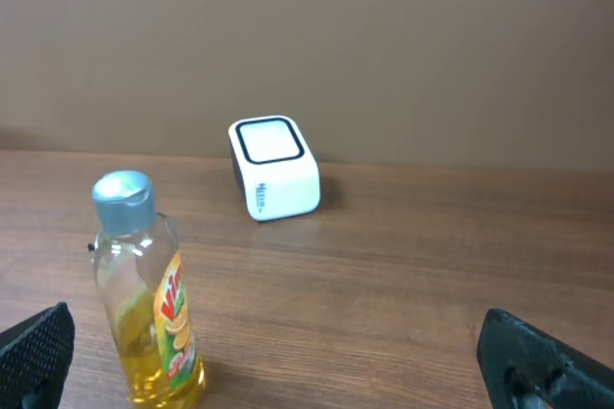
> Sweeping upward from the bottom border of the picture, would the bottle located at [138, 261] be reached before the white barcode scanner?
a: no
b: yes
b
> Swinging the camera right or left: which one points it more away from the bottle located at [138, 261]?
a: right
b: left
a
> Would a gripper entering from the right border of the photo reach the bottle located at [138, 261] sooner than one entering from the left border?
a: no
b: yes
a
> Assuming identical actual sizes, which would cover fewer pixels: the white barcode scanner or the bottle located at [138, 261]?
a: the white barcode scanner
b: the bottle
a
